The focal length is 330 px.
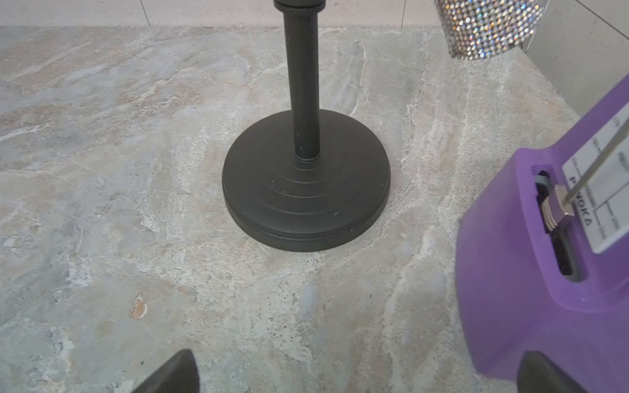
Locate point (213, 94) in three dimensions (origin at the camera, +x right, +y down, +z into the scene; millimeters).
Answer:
(-90, -87, 308)

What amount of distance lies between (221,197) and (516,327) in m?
0.185

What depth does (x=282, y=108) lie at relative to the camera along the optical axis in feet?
0.956

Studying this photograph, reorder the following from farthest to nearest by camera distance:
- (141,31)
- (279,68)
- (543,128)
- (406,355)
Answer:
1. (141,31)
2. (279,68)
3. (543,128)
4. (406,355)

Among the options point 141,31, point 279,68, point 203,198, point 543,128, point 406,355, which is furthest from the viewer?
point 141,31

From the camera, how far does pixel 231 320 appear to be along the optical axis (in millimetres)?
185

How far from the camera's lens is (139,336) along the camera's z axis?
184 millimetres

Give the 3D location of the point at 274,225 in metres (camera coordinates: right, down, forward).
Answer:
(-0.022, 0.015, 0.199)

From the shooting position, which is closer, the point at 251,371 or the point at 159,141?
the point at 251,371

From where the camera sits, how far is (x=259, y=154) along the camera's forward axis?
0.230 m

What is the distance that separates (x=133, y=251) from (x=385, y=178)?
0.523 feet

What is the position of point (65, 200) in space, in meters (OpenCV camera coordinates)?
(-0.162, 0.001, 0.242)

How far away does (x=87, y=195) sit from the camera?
244mm

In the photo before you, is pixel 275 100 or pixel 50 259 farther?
pixel 275 100

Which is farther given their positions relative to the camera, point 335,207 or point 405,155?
point 405,155

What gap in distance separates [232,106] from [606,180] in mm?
269

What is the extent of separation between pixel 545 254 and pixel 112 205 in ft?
0.820

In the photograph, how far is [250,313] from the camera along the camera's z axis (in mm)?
186

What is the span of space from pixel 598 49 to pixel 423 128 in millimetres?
265

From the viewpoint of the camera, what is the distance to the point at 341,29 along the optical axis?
38.2 cm

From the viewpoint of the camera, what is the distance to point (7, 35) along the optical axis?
38.4 cm

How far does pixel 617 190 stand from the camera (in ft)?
0.338

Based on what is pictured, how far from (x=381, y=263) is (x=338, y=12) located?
1.006 feet
